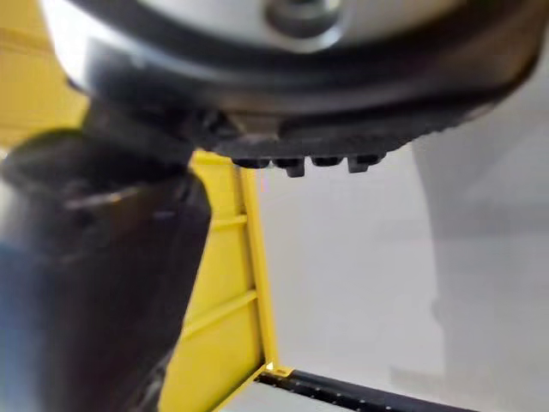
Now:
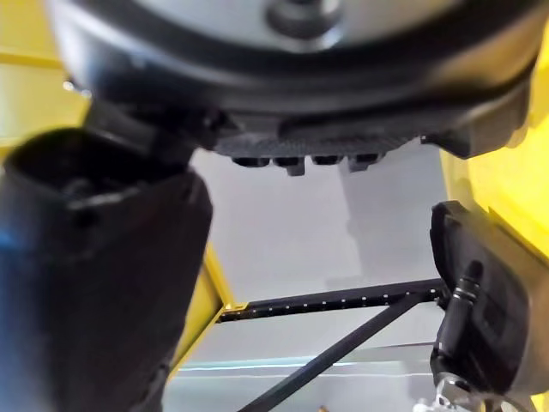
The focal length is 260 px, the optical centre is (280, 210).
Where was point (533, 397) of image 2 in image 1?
out of view
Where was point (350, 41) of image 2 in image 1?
moved
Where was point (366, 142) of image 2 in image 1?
on the gripper
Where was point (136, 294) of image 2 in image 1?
on the gripper
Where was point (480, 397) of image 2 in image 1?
out of view
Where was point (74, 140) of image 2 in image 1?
on the gripper
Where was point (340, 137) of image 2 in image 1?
on the gripper
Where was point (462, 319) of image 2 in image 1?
out of view
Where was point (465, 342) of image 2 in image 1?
out of view
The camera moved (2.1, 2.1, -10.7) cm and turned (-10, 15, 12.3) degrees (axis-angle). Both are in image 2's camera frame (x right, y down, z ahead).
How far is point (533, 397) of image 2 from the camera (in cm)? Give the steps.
Same point in image 1: out of view, so can't triangulate
Depth: about 13.7 cm
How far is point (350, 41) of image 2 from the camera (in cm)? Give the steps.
Same point in image 1: it moved, so can't triangulate
Depth: about 5.3 cm
